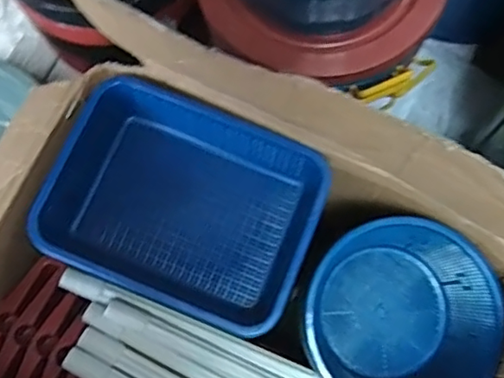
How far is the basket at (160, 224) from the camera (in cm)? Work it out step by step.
Opposite edges: (56, 158), (304, 260)
True size ≈ 37.9 cm
Size in pixels = √((304 − 56)² + (260 − 158)²) = 268 px
Focal length ≈ 590 px
Depth = focal length × true size / size in pixels = 590 × 37.9 / 268 = 83.4 cm
